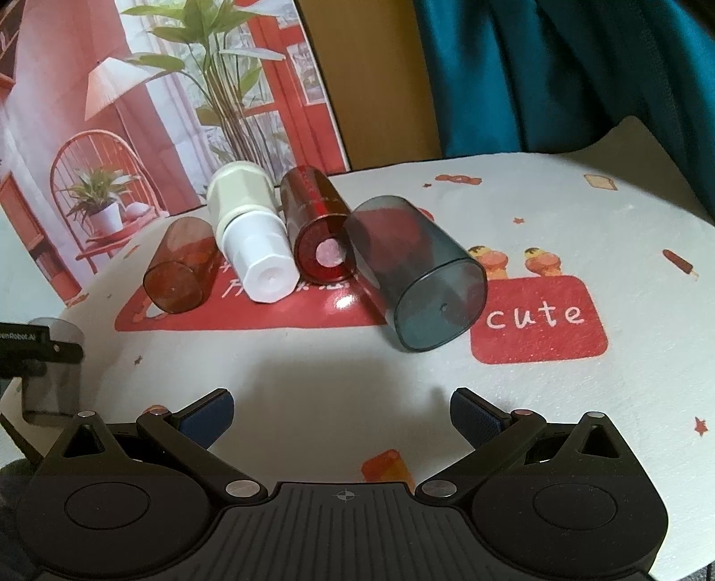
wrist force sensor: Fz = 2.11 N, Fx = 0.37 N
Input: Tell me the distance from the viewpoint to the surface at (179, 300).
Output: 0.311 m
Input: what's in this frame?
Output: A black two-jaw gripper faces a white patterned tabletop with several cups and a white container lying or standing on it, with a teal curtain and a printed room scene behind.
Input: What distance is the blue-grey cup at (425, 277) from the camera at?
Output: 0.167 m
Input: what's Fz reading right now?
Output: Fz is reading 2.11 N.
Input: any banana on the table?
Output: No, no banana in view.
